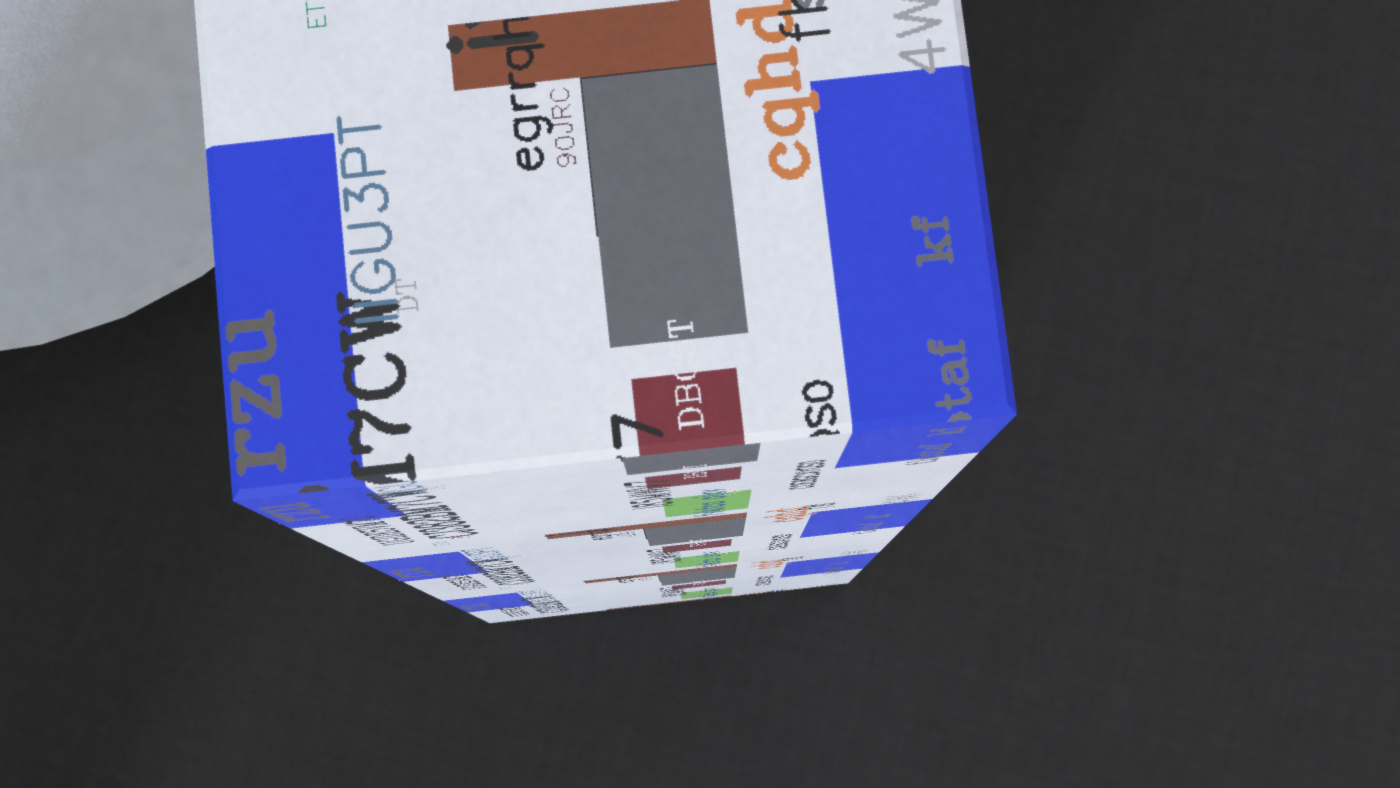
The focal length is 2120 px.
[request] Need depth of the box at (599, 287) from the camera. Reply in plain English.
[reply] Somewhere near 7.1in.
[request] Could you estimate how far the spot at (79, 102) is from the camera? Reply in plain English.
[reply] Looks like 15.9in.
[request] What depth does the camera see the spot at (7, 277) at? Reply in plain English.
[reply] It's roughly 15.2in from the lens.
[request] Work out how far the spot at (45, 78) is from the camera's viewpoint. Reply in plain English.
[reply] About 15.9in.
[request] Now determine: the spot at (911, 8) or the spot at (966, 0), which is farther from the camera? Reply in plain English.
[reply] The spot at (966, 0).
